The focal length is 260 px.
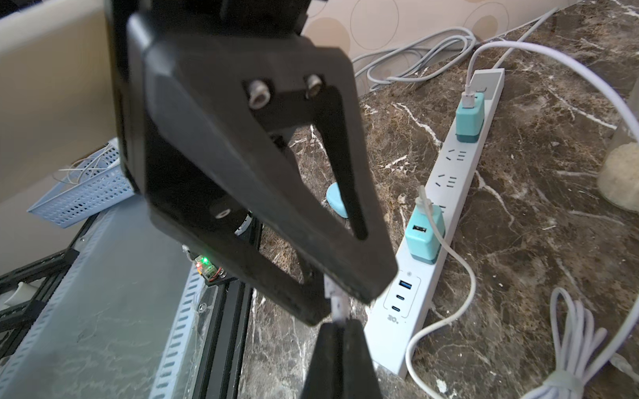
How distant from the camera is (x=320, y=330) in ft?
0.290

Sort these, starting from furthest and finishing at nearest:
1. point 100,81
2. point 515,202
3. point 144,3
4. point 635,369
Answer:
point 515,202
point 635,369
point 100,81
point 144,3

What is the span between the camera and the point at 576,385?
0.173 meters

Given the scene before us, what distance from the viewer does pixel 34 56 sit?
7.8cm

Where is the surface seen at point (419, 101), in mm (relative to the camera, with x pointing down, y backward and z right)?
(-172, -473, 188)

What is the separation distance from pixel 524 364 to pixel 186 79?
297 millimetres

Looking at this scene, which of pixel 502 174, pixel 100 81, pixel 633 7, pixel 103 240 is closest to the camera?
pixel 100 81

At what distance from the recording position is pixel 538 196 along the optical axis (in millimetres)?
283

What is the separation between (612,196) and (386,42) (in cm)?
47.9

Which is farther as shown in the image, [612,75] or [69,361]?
[69,361]

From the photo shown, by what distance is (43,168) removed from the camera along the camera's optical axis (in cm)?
9.8

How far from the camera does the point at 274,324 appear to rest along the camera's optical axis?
34.2 centimetres

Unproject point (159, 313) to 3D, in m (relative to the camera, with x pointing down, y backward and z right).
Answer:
(0.162, -0.440, -0.245)

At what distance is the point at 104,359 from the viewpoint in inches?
17.00

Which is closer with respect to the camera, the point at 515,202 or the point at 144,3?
the point at 144,3

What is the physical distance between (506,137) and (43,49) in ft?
1.423

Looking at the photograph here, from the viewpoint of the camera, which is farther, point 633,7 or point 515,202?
point 633,7

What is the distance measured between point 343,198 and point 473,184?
30.2cm

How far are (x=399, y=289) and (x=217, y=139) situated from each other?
9.66 inches

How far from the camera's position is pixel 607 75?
1.078ft

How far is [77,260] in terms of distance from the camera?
2.165 feet

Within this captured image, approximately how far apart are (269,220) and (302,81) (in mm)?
42

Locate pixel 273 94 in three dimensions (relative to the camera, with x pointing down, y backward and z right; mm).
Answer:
(-29, -77, -13)
